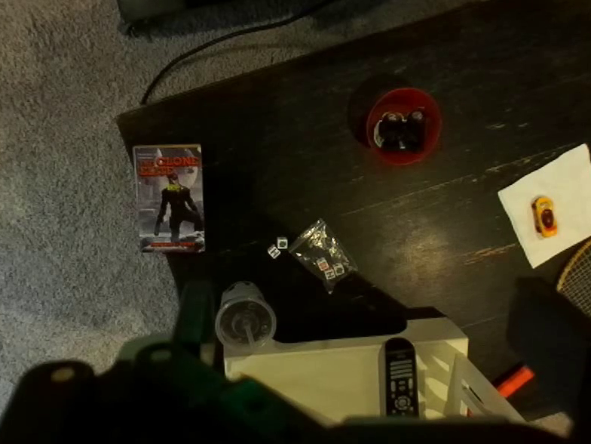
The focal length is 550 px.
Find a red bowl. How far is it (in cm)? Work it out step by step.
Pixel: (404, 99)
Endpoints: (378, 100), (431, 150)
Span in pixels = sqrt((431 - 378)**2 + (150 - 100)**2) = 73 px
Actual span ~ 11.6 cm
Depth = focal length * actual span / span in pixels = 550 * 11.6 / 73 = 87.4 cm
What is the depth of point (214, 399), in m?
0.095
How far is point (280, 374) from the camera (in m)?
0.920
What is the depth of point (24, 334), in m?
1.368
